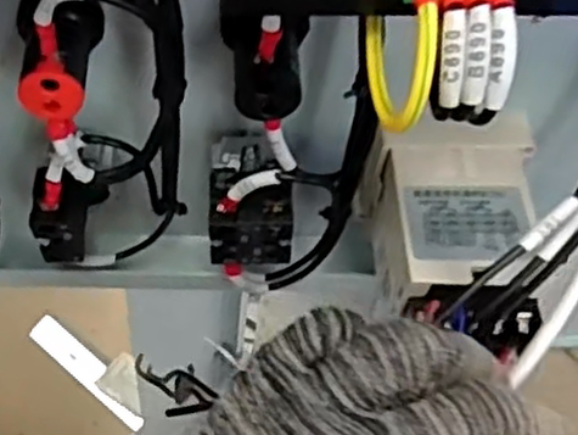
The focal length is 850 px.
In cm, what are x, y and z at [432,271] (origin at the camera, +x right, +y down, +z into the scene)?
(4.6, 1.8, 29.0)

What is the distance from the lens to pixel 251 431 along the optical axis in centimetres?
23.2

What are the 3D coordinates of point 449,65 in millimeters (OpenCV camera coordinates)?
(34, -33, 192)

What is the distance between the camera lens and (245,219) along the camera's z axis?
30.6 centimetres

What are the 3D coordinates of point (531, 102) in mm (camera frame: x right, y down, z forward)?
(87, -42, 332)

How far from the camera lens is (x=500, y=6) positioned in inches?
7.51

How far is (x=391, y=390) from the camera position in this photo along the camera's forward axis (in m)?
0.23

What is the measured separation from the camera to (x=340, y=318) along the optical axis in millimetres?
246

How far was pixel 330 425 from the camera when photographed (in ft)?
0.75

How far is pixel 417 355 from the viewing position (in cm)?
22.7

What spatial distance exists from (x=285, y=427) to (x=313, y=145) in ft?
0.43

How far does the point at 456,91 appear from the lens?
0.20 meters

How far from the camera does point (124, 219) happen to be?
0.38 metres
